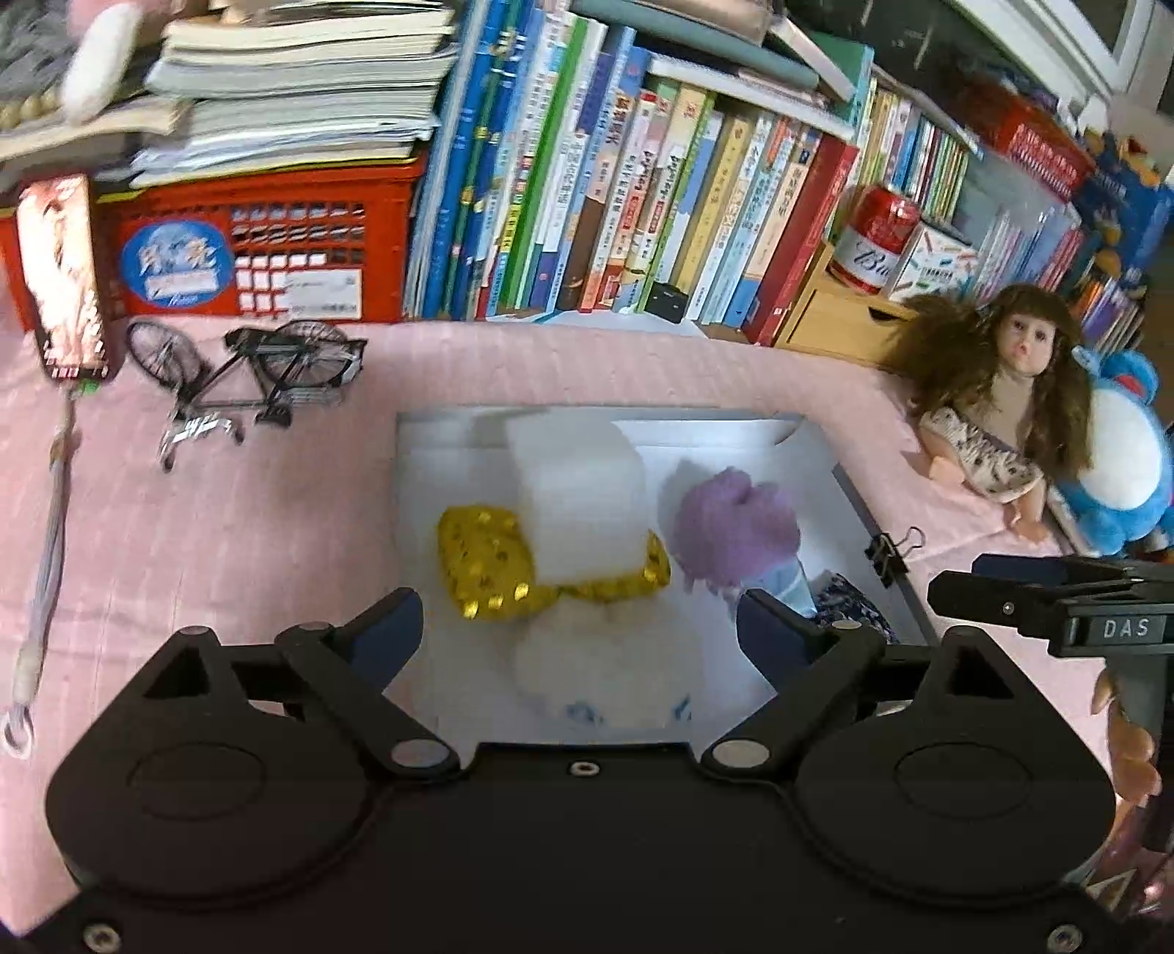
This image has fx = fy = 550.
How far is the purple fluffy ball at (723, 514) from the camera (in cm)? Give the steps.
True size ≈ 6.4 cm
Opposite edges: (705, 480), (758, 577)
Size in pixels = √((758 - 705)² + (577 - 480)²) = 111 px
Depth = focal length × true size / size in pixels = 550 × 6.4 / 111 = 31.7 cm
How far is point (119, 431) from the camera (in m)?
0.267
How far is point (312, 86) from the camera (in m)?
0.244
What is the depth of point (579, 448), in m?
0.220
